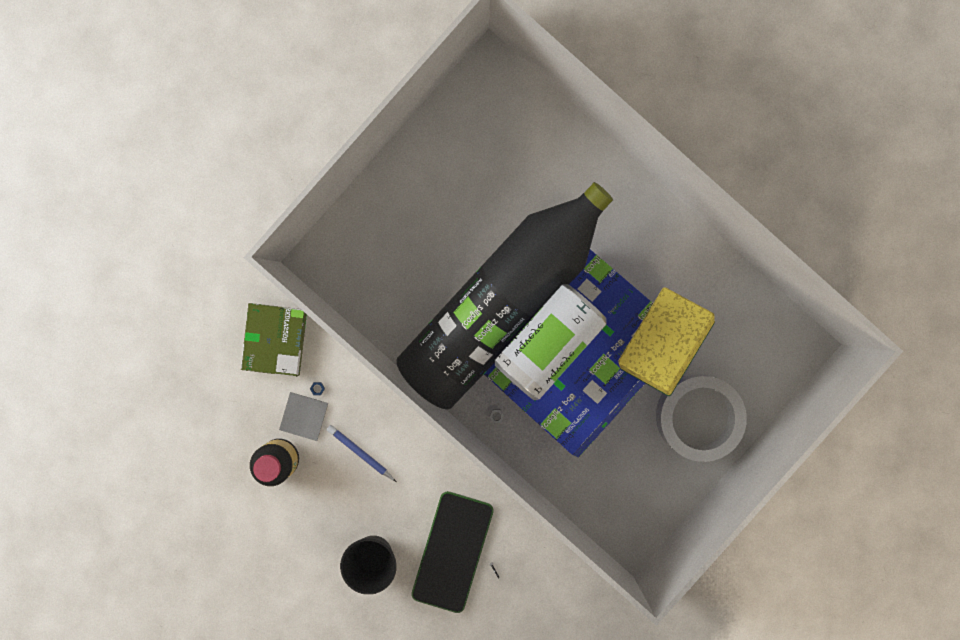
From the viewpoint of this shot, is the cup at (368, 565) under 8 ft away? Answer yes or no.

yes

What's the depth to the bottle at (501, 299)? Report lengths in feet.

about 4.9 ft

need distance the can at (550, 342) to the box at (273, 339)
Report lengths in feet.

about 1.2 ft

Report the depth value at the surface at (561, 435). Report lengths in feet.

about 5.2 ft

I want to know how far the box at (273, 339) is from the camera. Report lengths in feet.

about 5.4 ft

How far back from the lens is the can at (550, 342)? Report lengths in feet.

about 4.8 ft

Length of the straight line joining the surface at (115, 62) and the surface at (860, 281)? Report lengths in feet.

about 3.2 ft

